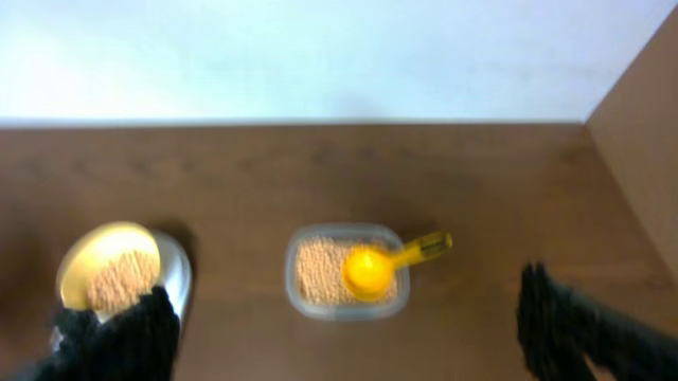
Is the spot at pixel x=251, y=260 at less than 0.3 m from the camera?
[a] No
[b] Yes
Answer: [a] No
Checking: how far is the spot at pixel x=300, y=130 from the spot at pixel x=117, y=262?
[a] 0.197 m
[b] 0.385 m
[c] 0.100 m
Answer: [b] 0.385 m
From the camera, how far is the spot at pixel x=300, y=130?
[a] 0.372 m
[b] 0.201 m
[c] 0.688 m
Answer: [c] 0.688 m
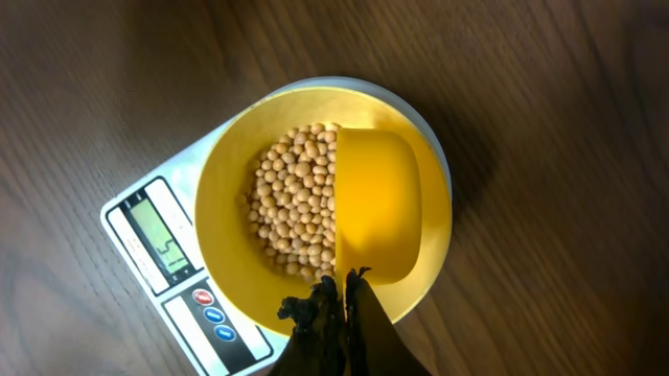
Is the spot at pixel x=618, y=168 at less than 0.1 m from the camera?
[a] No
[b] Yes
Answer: [a] No
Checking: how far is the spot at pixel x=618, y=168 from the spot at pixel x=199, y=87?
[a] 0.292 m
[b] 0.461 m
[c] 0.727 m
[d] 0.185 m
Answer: [a] 0.292 m
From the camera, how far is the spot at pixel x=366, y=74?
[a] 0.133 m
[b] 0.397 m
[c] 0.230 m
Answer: [c] 0.230 m
